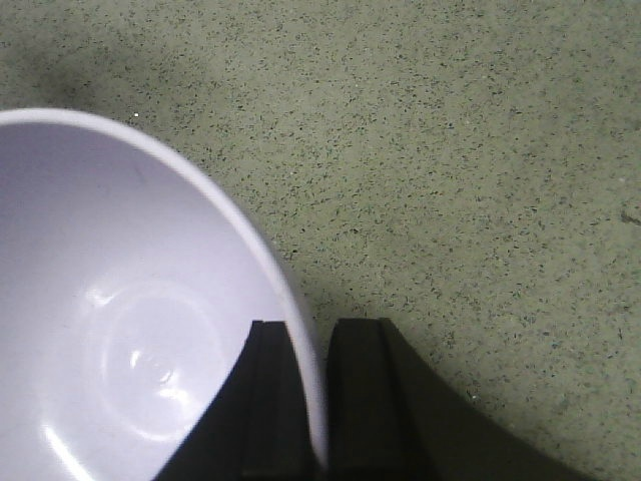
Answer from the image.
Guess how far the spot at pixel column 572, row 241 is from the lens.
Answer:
310 millimetres.
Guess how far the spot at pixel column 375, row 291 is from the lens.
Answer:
313 millimetres.
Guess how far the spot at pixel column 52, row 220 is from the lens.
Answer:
145 millimetres.
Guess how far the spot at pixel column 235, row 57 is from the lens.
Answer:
410 millimetres.
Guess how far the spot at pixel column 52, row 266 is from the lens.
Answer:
154 millimetres.
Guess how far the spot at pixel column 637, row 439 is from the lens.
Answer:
261 millimetres.
